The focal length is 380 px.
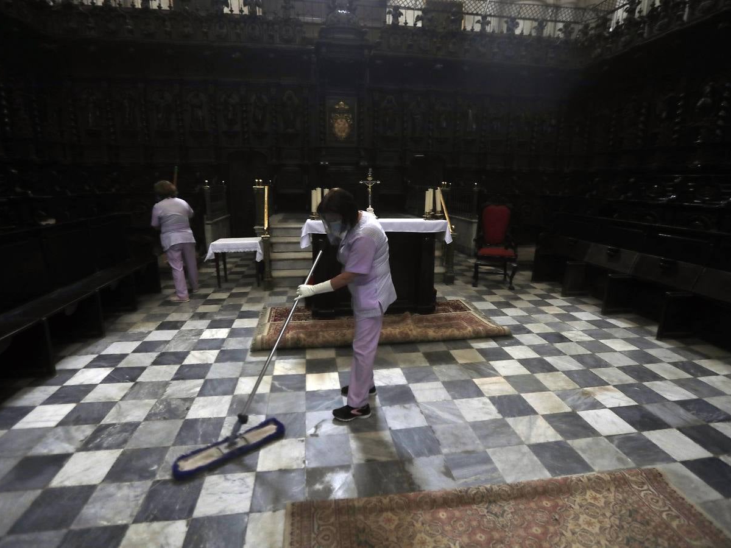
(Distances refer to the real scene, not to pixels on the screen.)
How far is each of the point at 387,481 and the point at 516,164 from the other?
452 inches

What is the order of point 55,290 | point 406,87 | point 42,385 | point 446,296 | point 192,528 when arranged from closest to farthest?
point 192,528 → point 42,385 → point 55,290 → point 446,296 → point 406,87

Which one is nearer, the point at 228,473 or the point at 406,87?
the point at 228,473

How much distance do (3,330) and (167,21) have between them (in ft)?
31.0

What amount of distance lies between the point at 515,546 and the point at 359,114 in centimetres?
1071

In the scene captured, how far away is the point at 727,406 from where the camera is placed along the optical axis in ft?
11.5

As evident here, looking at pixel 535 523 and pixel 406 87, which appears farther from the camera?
pixel 406 87

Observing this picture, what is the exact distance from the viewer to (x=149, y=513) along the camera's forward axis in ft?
7.50

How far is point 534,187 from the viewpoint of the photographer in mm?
11926

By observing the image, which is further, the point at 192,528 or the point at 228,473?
the point at 228,473

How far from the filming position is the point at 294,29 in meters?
10.1

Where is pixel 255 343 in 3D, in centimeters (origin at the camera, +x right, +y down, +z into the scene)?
(-129, 82, 449)

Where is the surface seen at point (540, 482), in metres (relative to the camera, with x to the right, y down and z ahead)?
(1.13, 1.35, 2.50)

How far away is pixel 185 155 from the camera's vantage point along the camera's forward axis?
10402mm

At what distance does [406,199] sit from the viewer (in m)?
11.3

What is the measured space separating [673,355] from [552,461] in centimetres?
284

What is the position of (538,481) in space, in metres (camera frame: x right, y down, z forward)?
(1.13, 1.35, 2.51)

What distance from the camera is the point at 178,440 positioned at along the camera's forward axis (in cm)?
293

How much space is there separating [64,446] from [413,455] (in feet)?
8.55

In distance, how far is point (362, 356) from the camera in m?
3.10

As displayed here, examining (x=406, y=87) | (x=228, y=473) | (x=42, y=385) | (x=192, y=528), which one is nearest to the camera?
(x=192, y=528)

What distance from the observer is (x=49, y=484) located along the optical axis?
2.48m

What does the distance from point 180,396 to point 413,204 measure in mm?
8346
